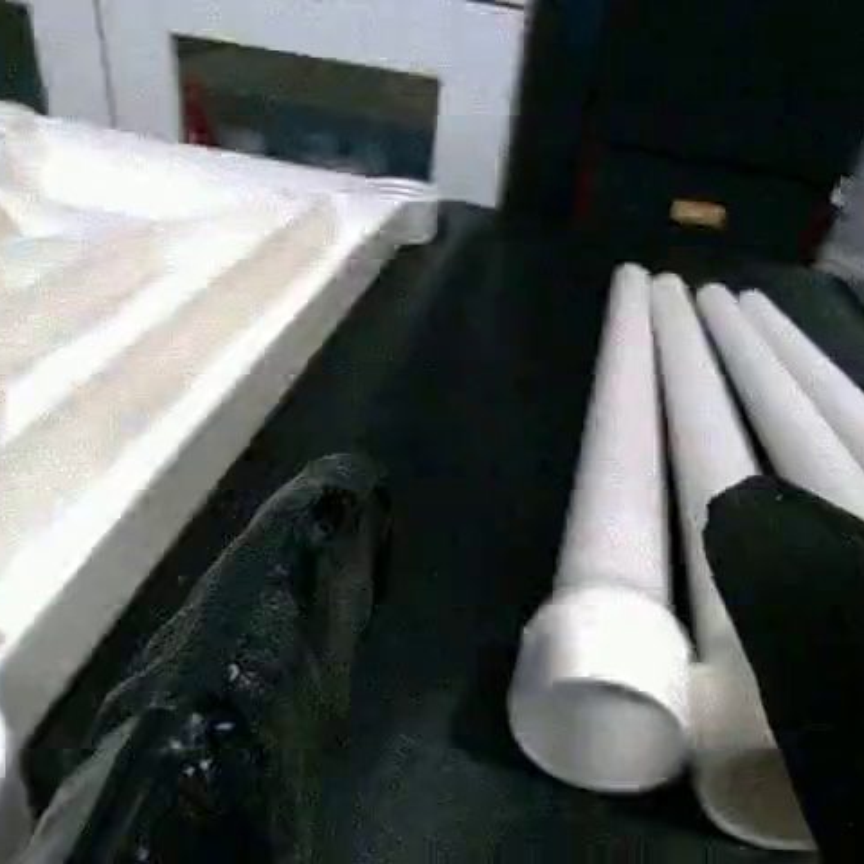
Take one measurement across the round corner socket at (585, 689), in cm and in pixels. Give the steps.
Actual span ≈ 4.9 cm
Edge pixels: (512, 689), (688, 689)
Span in pixels = 688 - 512 = 176 px
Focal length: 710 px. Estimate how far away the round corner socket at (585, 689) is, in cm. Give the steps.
Distance = focal length * actual span / span in pixels = 710 * 4.9 / 176 = 19.8 cm
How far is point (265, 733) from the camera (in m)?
0.062
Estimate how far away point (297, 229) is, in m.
0.487
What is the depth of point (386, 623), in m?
0.251
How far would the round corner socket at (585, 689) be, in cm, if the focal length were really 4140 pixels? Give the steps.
Distance = focal length * actual span / span in pixels = 4140 * 4.9 / 176 = 115.3 cm
